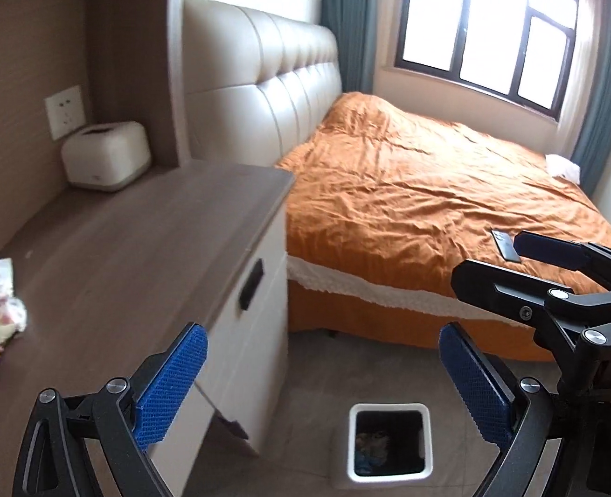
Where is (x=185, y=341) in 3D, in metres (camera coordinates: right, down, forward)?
(-0.044, 0.034, 0.095)

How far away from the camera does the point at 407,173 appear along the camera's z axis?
42.30 inches

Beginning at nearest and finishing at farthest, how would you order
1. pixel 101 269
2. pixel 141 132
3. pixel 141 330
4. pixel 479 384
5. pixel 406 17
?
pixel 479 384 < pixel 141 330 < pixel 101 269 < pixel 141 132 < pixel 406 17

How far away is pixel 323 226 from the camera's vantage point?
0.78 metres

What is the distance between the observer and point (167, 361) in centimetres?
8.3

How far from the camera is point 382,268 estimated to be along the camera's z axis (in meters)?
0.73

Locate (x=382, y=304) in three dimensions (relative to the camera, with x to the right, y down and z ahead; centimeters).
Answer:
(22.0, 16.2, 79.7)

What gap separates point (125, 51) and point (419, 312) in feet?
3.10

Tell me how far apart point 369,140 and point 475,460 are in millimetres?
1473

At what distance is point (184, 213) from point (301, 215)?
0.47m

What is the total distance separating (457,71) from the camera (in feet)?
6.02

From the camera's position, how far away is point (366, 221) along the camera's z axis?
802 millimetres

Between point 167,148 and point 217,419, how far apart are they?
0.45 metres

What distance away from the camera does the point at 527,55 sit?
4.914ft

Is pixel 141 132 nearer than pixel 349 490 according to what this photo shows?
Yes

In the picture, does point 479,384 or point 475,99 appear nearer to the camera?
point 479,384

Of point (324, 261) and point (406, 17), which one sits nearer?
point (324, 261)

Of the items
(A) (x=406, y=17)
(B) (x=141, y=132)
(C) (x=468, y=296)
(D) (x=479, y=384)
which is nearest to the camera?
(D) (x=479, y=384)

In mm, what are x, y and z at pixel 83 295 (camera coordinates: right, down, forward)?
(-237, 49, 236)

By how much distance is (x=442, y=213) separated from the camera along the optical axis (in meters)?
0.88

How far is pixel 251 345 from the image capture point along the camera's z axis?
43.0cm

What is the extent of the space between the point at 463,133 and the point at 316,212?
1.50 metres

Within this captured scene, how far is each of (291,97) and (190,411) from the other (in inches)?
40.43
